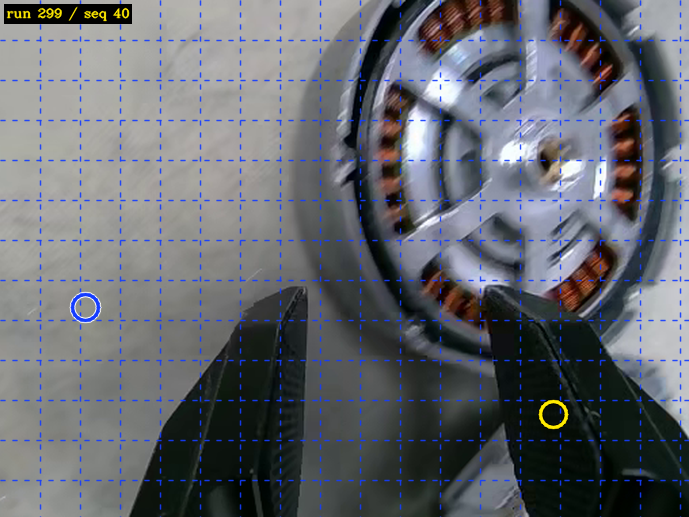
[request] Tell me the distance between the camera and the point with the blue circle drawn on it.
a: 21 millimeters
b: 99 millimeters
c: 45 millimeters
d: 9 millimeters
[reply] b
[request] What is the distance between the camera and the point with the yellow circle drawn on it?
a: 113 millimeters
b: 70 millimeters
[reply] b
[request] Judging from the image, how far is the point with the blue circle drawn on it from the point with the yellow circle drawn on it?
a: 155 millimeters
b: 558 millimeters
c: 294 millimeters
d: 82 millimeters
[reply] d
